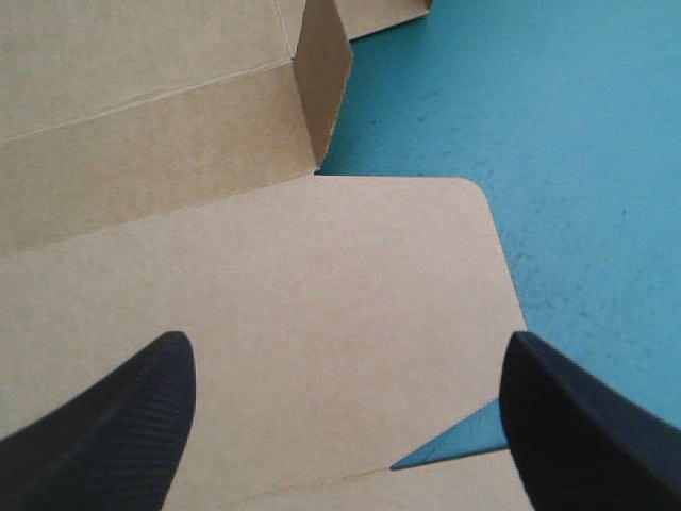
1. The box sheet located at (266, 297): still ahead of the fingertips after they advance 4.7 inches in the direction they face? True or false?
true
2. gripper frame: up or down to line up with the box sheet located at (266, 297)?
down
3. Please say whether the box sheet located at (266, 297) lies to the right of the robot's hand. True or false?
false
